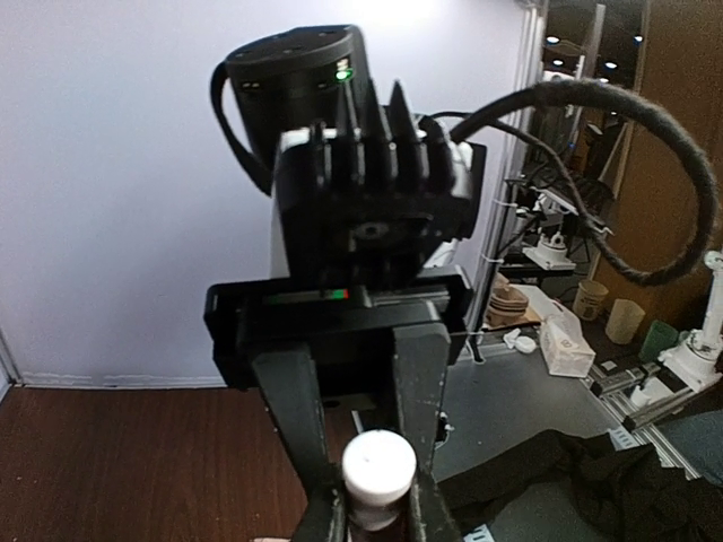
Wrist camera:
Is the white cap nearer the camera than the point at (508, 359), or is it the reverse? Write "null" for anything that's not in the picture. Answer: white cap
